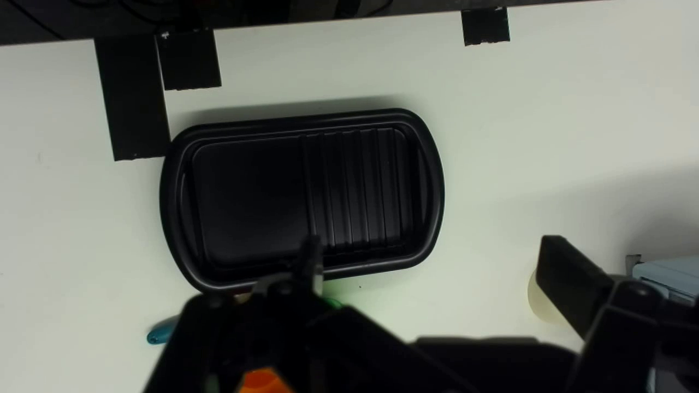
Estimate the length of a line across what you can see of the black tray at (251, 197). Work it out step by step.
Physical size ~ 26.4 cm
Edges: (160, 213), (444, 189)
Size in pixels = sqrt((444 - 160)**2 + (213 - 189)**2) = 285 px
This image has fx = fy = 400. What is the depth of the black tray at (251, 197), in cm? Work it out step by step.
Depth = focal length * physical size / size in pixels = 400 * 26.4 / 285 = 37.1 cm
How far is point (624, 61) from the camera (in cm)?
43.3
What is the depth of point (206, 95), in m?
0.364
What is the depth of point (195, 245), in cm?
37.0
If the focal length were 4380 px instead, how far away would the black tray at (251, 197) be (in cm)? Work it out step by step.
Depth = focal length * physical size / size in pixels = 4380 * 26.4 / 285 = 405.7 cm
